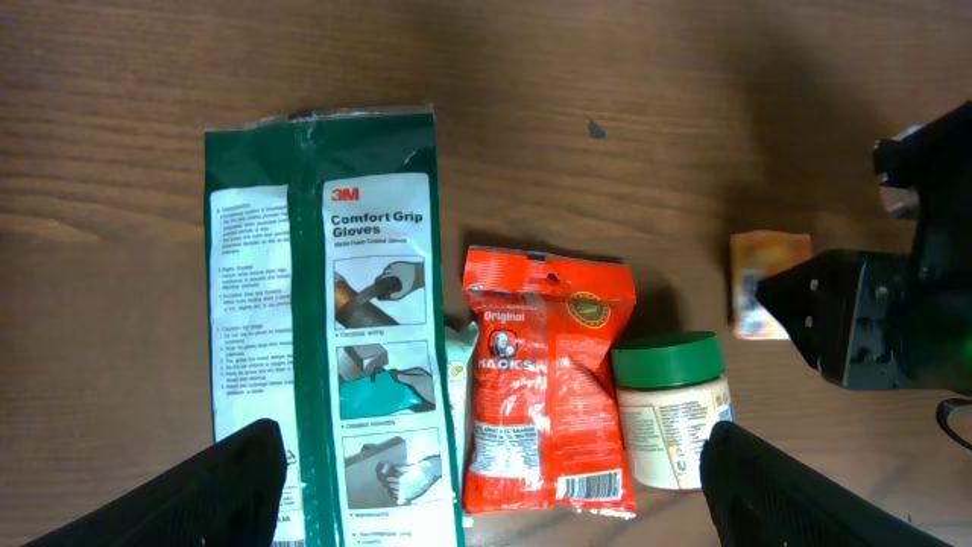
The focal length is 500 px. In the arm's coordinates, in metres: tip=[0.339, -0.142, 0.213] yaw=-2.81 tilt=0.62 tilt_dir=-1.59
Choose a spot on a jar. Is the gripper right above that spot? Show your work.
Jar: pixel (669, 414)
Where the gripper would land: (411, 374)
Offset right in the picture: about 0.144 m
Offset up in the picture: about -0.022 m
Picture right, in the arm's axes = (cos(yaw), sin(yaw)) = (cos(-2.81), sin(-2.81)) = (-0.946, -0.326)
Picture up, in the arm's axes = (-sin(yaw), cos(yaw)) = (0.326, -0.946)
Move = offset right * picture right + offset up * picture up = 0.144 * (-0.946, -0.326) + (-0.022) * (0.326, -0.946) = (-0.143, -0.026) m
Target = tip + move = (0.339, -0.142) + (-0.143, -0.026) = (0.196, -0.168) m
Length of the move = sqrt((-0.143)^2 + (-0.026)^2) = 0.145 m
Lined up (within 0.02 m)? 0.145 >= 0.02, so no
